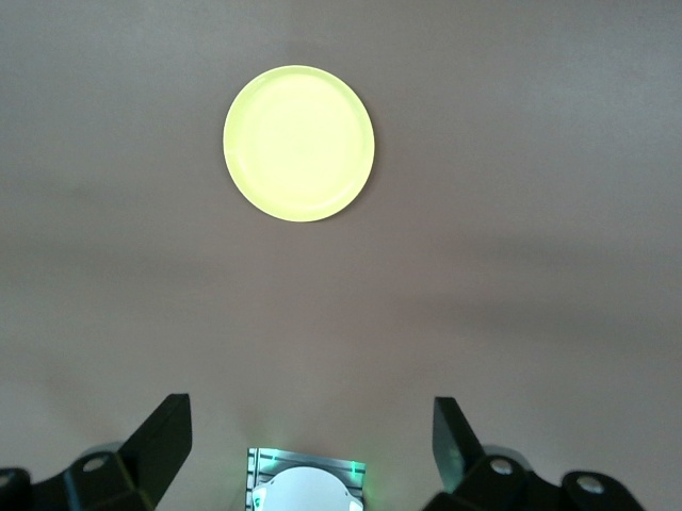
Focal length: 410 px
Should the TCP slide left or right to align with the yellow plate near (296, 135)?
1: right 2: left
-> 2
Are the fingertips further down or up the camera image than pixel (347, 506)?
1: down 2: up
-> 2
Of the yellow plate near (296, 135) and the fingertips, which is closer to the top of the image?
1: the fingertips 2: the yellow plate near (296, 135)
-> 2
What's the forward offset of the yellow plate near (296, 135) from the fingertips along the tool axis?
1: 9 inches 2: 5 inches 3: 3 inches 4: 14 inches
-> 4
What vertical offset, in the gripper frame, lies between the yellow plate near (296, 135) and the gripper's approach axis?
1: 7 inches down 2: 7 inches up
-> 2
